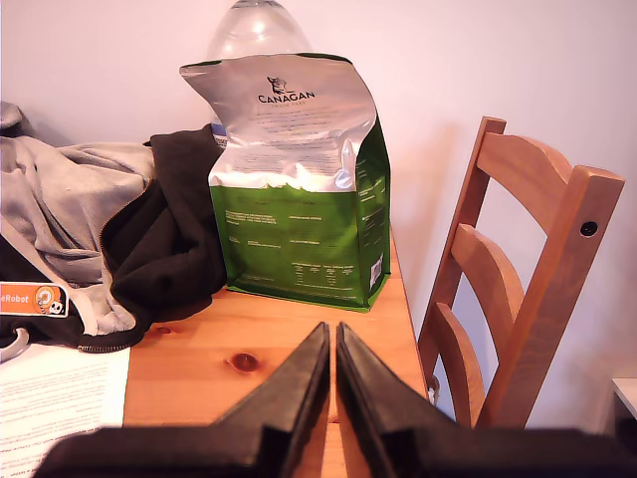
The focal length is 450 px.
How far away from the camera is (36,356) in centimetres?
40.8

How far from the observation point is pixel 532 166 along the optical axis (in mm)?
395

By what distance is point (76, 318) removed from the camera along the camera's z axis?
1.425ft

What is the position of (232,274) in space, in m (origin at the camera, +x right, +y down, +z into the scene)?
(-0.109, 0.038, 0.528)

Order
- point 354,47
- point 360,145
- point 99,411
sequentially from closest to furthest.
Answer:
point 99,411
point 360,145
point 354,47

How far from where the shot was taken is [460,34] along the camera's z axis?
0.667m

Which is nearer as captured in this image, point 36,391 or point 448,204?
point 36,391

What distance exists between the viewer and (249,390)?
14.56 inches

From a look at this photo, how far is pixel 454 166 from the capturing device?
74.7 centimetres

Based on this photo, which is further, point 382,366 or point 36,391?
point 36,391

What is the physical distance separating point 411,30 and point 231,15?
0.855 feet

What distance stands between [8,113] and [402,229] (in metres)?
0.648

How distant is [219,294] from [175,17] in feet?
1.346

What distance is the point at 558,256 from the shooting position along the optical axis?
1.075 ft

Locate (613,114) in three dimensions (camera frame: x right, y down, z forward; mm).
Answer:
(457, -202, 716)

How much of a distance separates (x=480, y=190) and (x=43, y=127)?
65.6cm

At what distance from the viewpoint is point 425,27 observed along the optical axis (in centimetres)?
66.3
